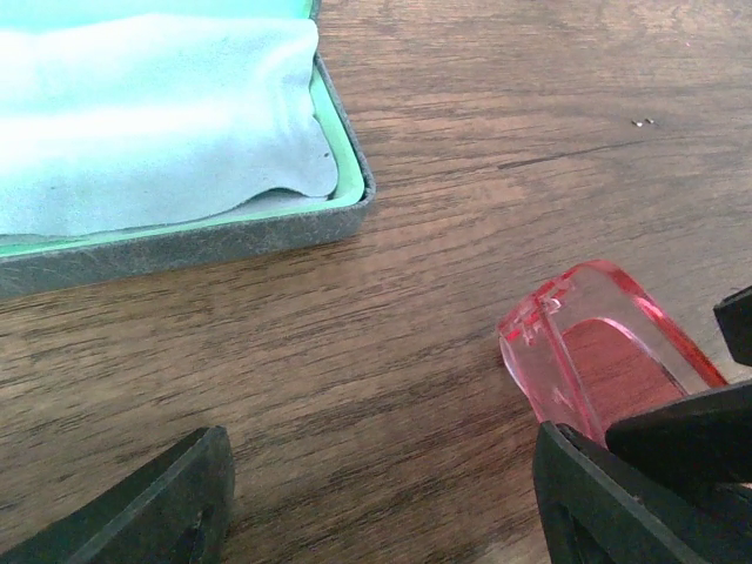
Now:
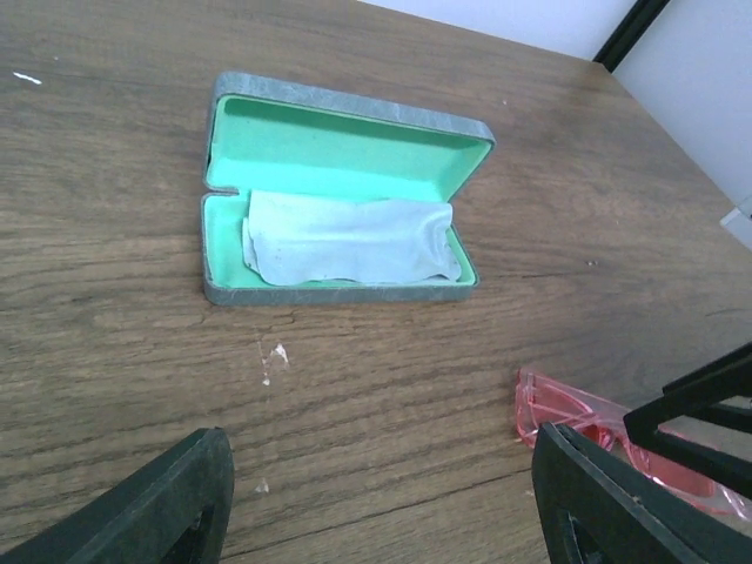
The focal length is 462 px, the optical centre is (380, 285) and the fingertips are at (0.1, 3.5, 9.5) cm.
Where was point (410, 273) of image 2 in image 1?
[203, 194]
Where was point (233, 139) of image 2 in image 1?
out of view
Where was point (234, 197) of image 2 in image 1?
out of view
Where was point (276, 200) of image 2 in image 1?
out of view
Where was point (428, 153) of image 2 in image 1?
out of view
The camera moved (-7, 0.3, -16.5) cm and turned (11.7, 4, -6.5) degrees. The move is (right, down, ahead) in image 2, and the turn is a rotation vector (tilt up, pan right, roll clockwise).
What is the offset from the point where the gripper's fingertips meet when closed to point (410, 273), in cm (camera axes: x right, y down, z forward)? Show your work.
In image 1: (203, 194)
Lens distortion: small
With the camera's turn undone = (203, 194) rotated by (-11.7, -4, 6.5) degrees = (176, 267)
Shift in x = 176 - 410 = -234 px
Pixels from centre = 176 - 380 = -204 px
Depth = (focal length × move right - pixels from centre × move ahead) / shift = (462 × (-7) - (-204) × (-16.5)) / (-234) = (-3234 - 3366) / (-234) = -6600 / (-234) = 28.2 cm
Right of the camera = (x - centre x) × depth / focal length = (410 - 380) × 28.2 / 462 = 1.8 cm
Down from the camera = (y - centre y) × depth / focal length = (273 - 285) × 28.2 / 462 = -0.7 cm
From the fingertips = (right, down, depth) - fingertips = (1.8, -0.7, 28.2) - (0.1, 3.5, 9.5) = (1.7, -4.2, 18.7) cm
Between the fingers? no
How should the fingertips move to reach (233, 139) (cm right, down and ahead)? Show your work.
In image 1: out of view, so can't triangulate
Depth by eye ≈ 23.5 cm
Right of the camera = (x - centre x) × depth / focal length = (233 - 380) × 23.5 / 462 = -7.5 cm
Down from the camera = (y - centre y) × depth / focal length = (139 - 285) × 23.5 / 462 = -7.4 cm
From the fingertips = (right, down, depth) - fingertips = (-7.5, -7.4, 23.5) - (0.1, 3.5, 9.5) = (-7.6, -10.9, 14.0) cm
Between the fingers? no
